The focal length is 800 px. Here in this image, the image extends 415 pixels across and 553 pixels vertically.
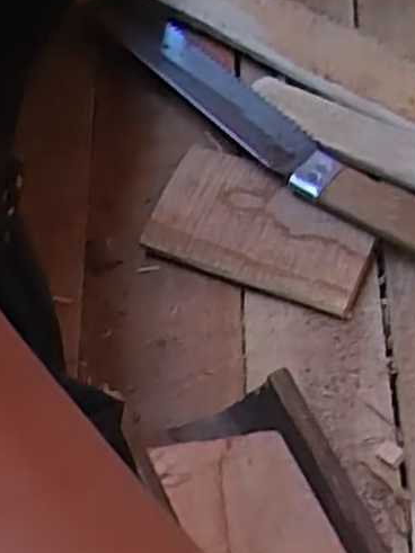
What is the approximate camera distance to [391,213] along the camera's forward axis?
0.410 metres

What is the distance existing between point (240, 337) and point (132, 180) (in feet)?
0.373

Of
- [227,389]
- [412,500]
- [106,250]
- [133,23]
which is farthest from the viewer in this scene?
[133,23]

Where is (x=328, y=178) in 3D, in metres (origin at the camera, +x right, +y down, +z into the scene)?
(0.062, -0.050, 0.418)

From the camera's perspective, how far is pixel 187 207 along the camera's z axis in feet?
1.402

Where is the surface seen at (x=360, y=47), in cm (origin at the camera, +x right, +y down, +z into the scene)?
(8.8, -13.1, 47.8)

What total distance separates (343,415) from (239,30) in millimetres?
243

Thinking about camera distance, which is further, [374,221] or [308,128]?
[308,128]

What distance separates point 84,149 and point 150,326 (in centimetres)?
11.6

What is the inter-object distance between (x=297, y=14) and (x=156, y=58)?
90 mm

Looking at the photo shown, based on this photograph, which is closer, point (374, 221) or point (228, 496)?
point (228, 496)

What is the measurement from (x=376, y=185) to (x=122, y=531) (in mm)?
280

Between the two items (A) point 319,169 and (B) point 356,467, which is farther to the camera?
(A) point 319,169

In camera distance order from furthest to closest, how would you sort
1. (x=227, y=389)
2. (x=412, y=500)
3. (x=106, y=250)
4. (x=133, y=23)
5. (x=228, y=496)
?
(x=133, y=23)
(x=106, y=250)
(x=227, y=389)
(x=412, y=500)
(x=228, y=496)

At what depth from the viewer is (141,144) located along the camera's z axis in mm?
464

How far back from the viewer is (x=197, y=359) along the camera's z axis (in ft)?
1.303

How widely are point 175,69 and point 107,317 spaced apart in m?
0.157

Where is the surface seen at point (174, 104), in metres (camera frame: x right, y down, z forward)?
(-0.019, -0.099, 0.478)

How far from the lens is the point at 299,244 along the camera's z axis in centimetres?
41.3

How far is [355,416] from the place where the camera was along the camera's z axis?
0.376 meters

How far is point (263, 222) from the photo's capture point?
42.2 centimetres

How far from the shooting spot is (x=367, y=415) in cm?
37.6

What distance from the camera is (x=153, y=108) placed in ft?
1.568
